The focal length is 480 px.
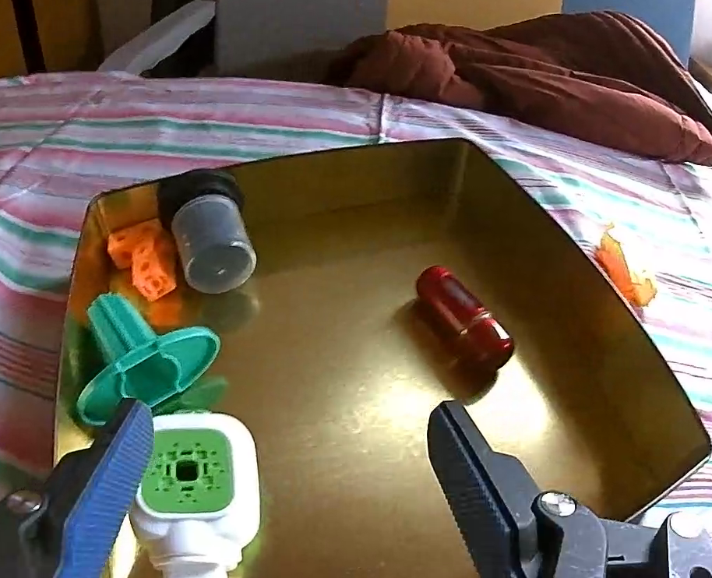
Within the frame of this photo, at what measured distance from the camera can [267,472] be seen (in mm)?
215

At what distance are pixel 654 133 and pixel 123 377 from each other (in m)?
0.590

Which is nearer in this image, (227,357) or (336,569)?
(336,569)

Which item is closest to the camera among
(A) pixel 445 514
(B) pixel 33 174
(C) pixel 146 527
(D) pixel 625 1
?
(C) pixel 146 527

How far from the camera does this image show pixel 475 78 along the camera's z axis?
20.22 inches

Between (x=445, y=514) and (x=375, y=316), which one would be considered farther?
(x=375, y=316)

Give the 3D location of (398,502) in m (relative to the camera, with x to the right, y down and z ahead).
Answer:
(0.022, 0.100, 0.210)

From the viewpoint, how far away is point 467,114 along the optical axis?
0.495 m

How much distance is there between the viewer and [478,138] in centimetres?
46.0

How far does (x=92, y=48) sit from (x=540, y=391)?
58.70 inches

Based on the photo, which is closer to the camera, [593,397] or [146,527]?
[146,527]

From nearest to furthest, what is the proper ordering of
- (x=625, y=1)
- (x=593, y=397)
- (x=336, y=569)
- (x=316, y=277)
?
(x=336, y=569)
(x=593, y=397)
(x=316, y=277)
(x=625, y=1)

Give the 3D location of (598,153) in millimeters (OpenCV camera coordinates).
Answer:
(283, -151, 483)

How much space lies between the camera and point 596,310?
0.251 metres

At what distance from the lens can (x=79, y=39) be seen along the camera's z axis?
107.3 centimetres

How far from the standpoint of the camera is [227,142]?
0.419m

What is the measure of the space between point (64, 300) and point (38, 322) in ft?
0.079

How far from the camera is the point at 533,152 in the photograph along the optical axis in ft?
1.468

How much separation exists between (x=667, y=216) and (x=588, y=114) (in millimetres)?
148

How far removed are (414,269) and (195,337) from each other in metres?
0.156

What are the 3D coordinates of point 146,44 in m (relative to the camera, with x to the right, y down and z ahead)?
(-0.345, -0.418, 0.678)

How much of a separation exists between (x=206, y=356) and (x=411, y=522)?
0.131 m

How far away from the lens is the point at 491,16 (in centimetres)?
87.1
